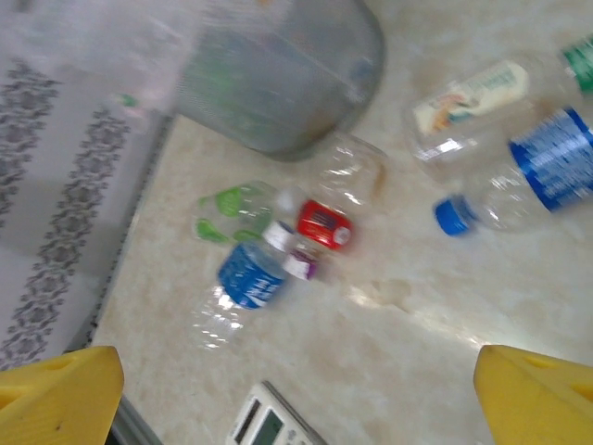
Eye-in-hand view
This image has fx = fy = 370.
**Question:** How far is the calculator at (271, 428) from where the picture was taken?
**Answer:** Around 35.1 centimetres

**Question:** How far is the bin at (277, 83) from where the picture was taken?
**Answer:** Around 32.9 centimetres

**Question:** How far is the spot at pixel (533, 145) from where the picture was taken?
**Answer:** Around 23.5 centimetres

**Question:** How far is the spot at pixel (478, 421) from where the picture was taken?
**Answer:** Around 25.9 centimetres

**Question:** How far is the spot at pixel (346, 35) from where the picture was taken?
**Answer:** Around 34.7 centimetres

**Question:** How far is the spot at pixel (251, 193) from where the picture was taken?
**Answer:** Around 40.8 centimetres

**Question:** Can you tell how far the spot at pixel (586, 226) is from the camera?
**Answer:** Around 25.1 centimetres

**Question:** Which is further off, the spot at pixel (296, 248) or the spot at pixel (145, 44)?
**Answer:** The spot at pixel (296, 248)

